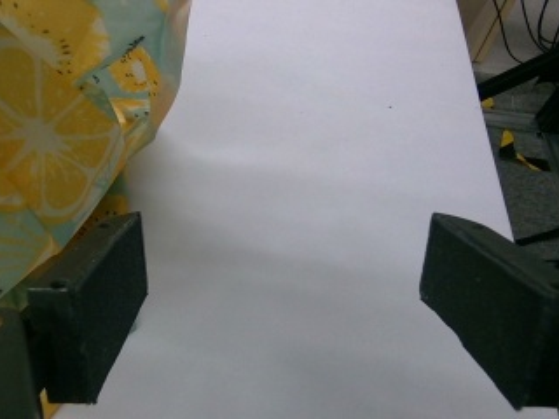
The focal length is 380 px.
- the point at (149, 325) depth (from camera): 147 mm.
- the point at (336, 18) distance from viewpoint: 307 mm.
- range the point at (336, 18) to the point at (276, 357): 269 mm.
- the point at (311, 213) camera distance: 187 mm.
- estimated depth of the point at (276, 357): 144 mm.
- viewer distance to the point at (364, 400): 137 mm.
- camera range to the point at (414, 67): 270 mm.
